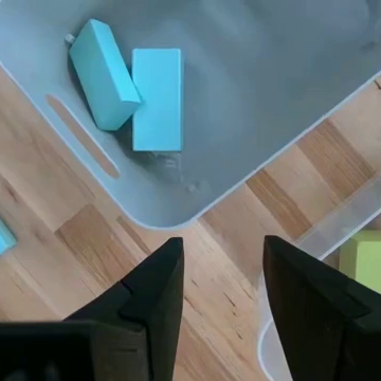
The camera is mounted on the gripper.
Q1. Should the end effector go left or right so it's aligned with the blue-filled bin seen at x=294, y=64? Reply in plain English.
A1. Relative to the end effector, the blue-filled bin seen at x=294, y=64 falls on the right.

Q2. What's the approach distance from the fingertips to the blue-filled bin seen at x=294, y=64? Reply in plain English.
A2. Projected onto the approach axis, the distance from the fingertips to the blue-filled bin seen at x=294, y=64 comes to 0.149 metres.

